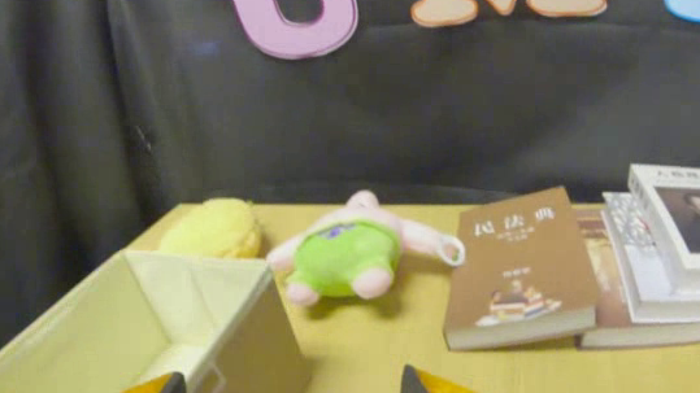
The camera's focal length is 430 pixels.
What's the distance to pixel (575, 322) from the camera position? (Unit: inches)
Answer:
14.2
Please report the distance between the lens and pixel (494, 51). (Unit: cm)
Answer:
70.2
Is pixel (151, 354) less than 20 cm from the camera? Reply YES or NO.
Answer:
NO.
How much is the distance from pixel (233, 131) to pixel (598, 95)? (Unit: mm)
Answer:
778
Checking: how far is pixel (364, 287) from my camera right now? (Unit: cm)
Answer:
45.3
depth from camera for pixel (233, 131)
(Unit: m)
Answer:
0.947
